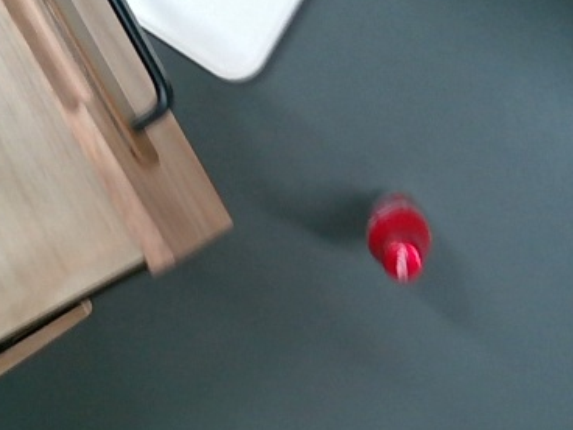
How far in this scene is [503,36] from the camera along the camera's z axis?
0.566 m

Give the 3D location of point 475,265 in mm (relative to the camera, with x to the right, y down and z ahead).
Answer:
(191, 52, 602)

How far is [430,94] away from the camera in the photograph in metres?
0.583

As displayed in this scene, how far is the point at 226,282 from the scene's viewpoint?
640 mm

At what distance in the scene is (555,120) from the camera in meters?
0.571

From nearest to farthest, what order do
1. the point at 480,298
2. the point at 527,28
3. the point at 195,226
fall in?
the point at 195,226 < the point at 527,28 < the point at 480,298

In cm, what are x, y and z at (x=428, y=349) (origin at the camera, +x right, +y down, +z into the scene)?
(15.0, 14.3, 62.3)

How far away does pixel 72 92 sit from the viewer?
0.307m

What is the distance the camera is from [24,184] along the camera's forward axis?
402 mm

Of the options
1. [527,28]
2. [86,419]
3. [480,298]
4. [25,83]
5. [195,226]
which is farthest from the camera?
[86,419]

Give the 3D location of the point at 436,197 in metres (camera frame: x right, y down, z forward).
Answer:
(0.149, -0.017, 0.597)

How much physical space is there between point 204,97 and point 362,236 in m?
0.211

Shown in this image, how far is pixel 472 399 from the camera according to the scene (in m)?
0.625

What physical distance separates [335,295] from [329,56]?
0.239 meters

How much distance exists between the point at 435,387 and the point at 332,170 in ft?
0.837

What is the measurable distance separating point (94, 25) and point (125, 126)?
0.182 ft

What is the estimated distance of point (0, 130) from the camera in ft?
1.310

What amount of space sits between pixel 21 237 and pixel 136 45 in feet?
0.548

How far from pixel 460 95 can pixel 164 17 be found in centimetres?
29.5

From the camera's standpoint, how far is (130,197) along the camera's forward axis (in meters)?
0.312

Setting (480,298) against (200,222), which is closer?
(200,222)

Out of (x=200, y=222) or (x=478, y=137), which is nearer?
(x=200, y=222)

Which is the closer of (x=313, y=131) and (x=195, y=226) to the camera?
(x=195, y=226)
